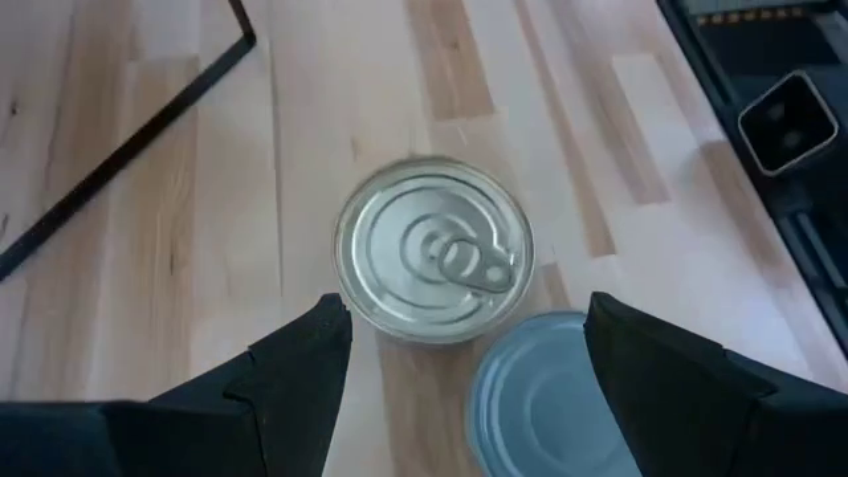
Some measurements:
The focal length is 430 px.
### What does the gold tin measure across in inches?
approx. 3.3 inches

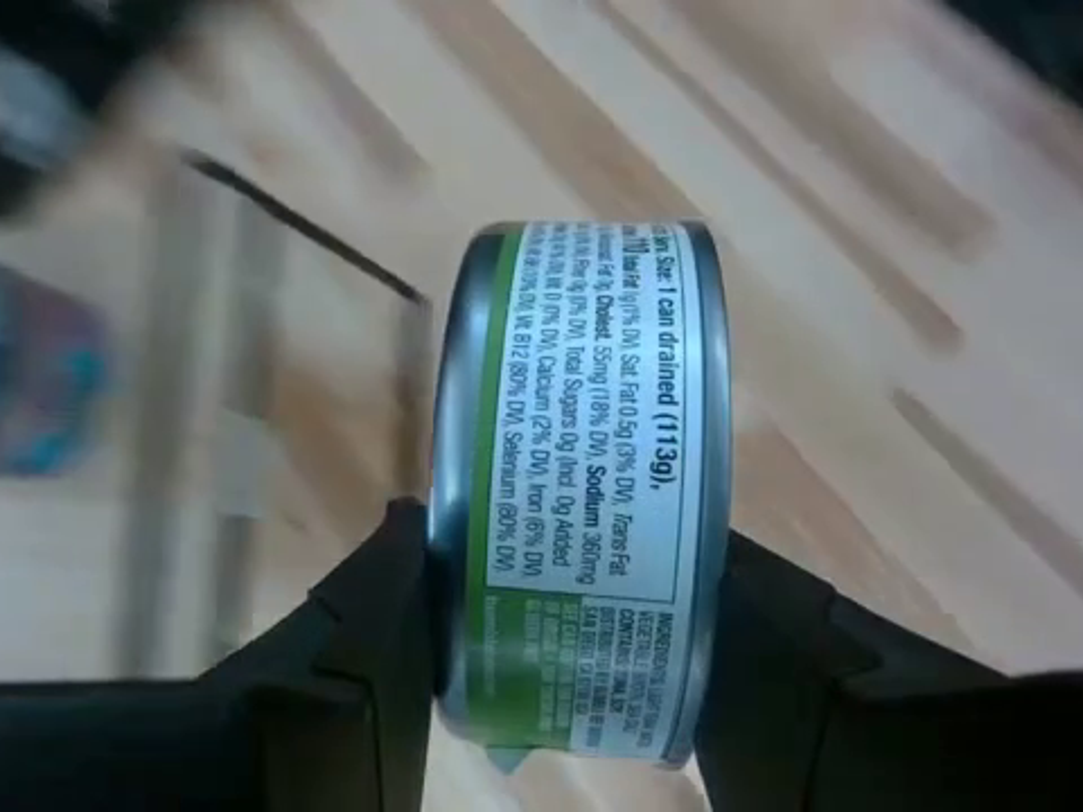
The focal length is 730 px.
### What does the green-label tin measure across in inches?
approx. 1.3 inches

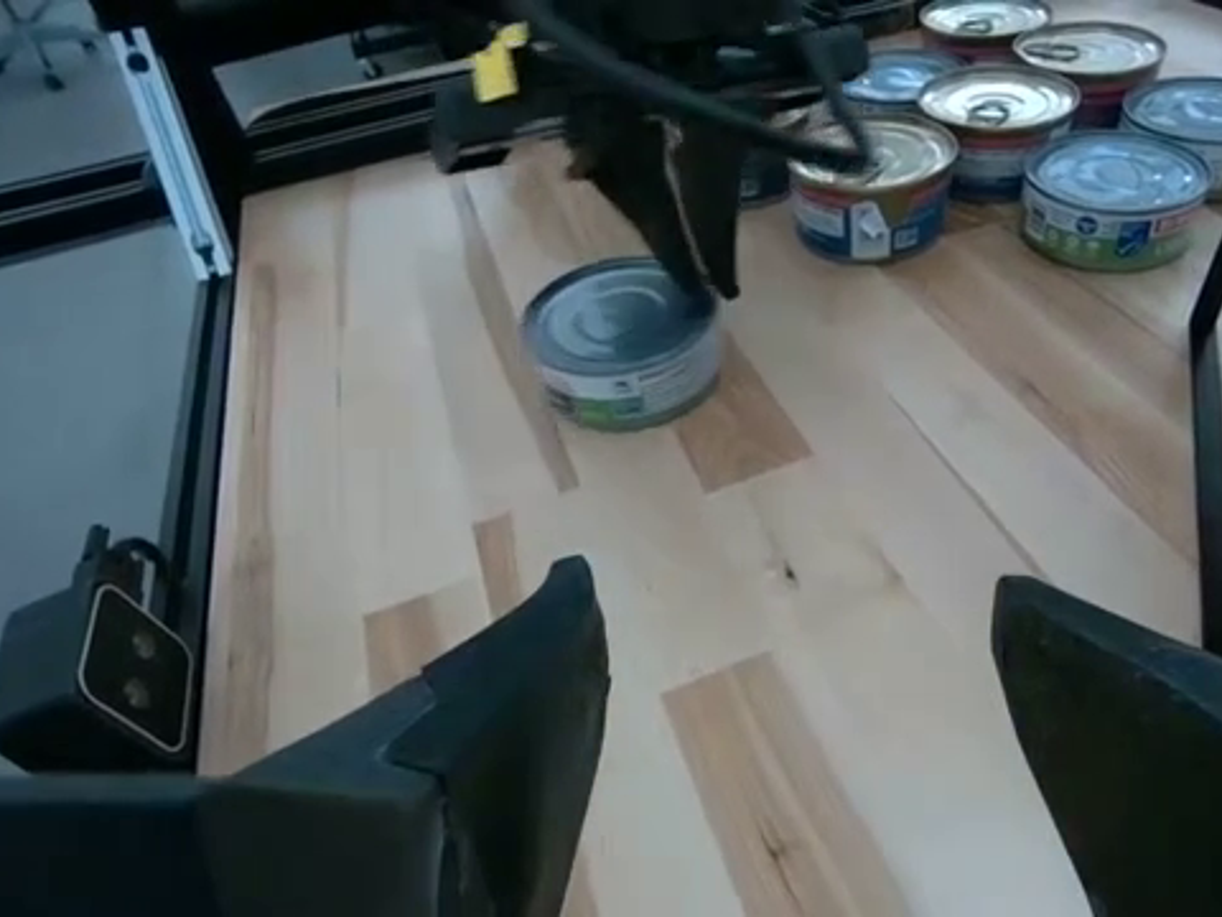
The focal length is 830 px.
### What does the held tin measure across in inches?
approx. 3.1 inches

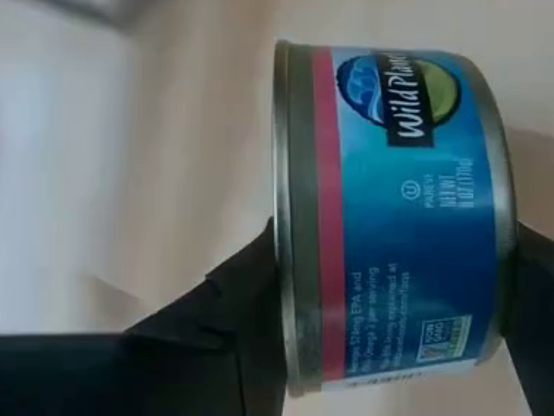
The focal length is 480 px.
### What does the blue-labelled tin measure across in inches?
approx. 1.7 inches

